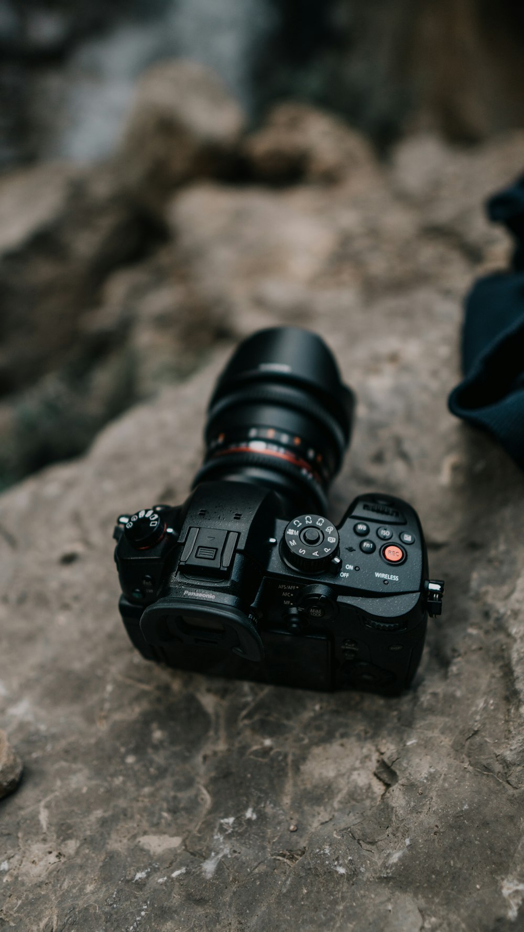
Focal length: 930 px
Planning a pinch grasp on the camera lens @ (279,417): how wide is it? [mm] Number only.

75

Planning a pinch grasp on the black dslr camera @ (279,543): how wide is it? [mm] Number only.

138

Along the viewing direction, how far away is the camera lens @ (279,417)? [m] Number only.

0.484

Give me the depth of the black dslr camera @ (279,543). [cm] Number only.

41.8

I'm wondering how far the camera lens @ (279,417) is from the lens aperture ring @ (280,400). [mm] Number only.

8

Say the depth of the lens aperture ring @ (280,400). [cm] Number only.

48.5

